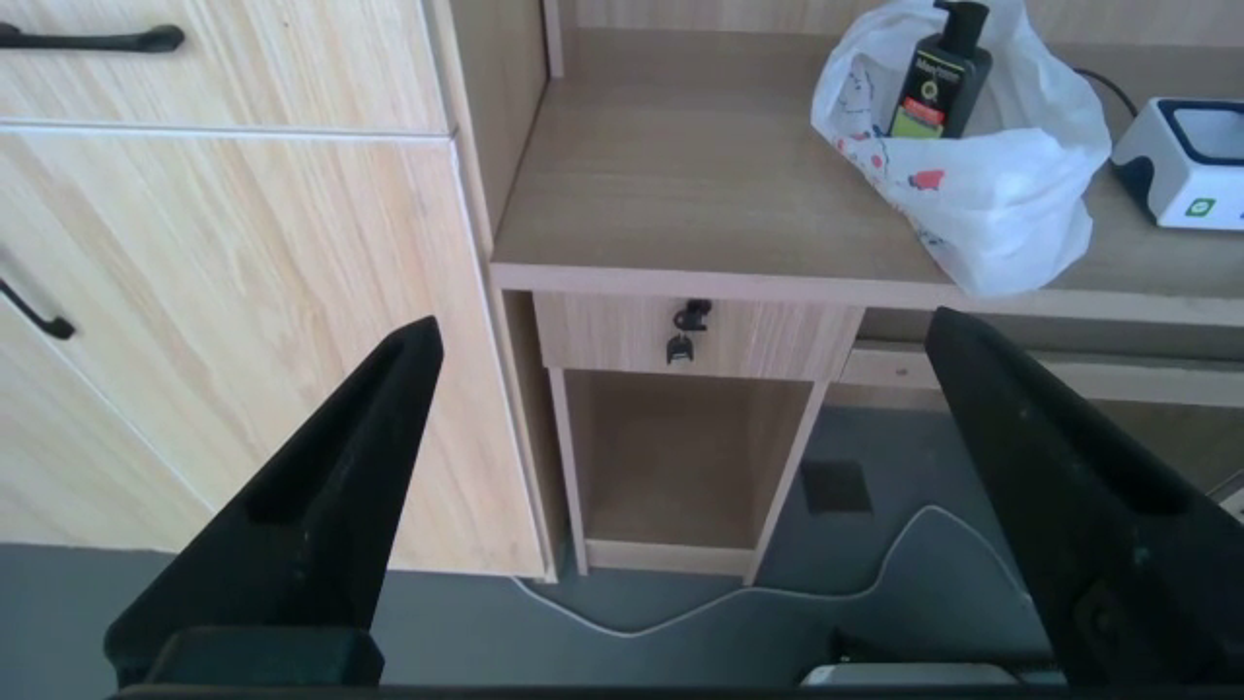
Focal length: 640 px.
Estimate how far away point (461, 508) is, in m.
0.815
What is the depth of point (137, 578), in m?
1.025
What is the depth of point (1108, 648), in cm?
8.1
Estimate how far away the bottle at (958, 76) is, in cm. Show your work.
True size ≈ 6.4 cm
Edges: (913, 61), (983, 85)
Size in the image = √((983 − 913)² + (85 − 61)²) = 74 px
Distance = focal length × true size ÷ size in the image = 640 × 6.4 ÷ 74 = 55.4 cm
